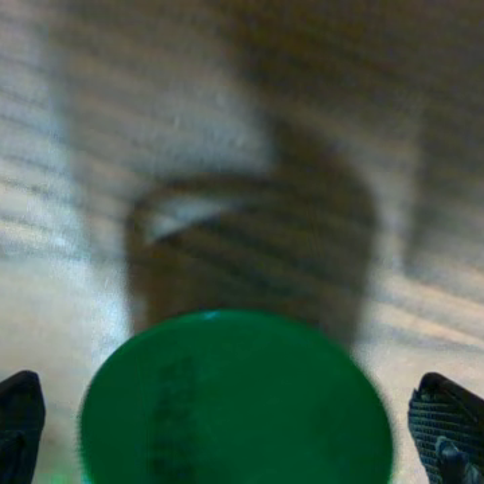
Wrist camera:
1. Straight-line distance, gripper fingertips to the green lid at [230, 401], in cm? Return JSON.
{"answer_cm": 0.4}
